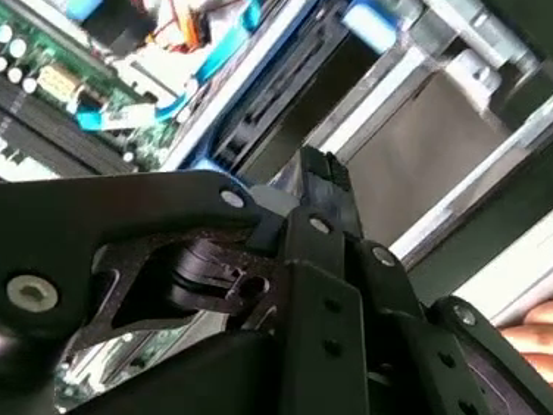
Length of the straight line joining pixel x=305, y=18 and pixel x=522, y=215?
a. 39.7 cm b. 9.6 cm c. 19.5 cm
b
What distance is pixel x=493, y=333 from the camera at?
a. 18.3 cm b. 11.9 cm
b
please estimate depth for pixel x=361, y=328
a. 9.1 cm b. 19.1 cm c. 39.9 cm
a
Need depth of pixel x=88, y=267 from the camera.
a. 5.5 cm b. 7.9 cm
b
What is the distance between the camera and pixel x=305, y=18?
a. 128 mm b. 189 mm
b
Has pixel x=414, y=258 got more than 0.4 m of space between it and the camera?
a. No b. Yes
a
